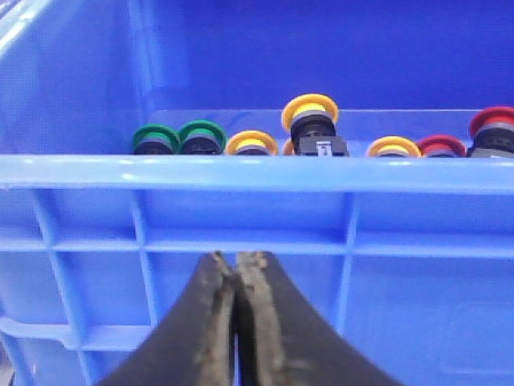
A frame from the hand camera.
Compared with the fingertips, the green button at (153, 138) sits off to the side by 5.2 cm left.
Only counting the approach direction, the green button at (153, 138) is forward of the fingertip plane by 28.9 cm.
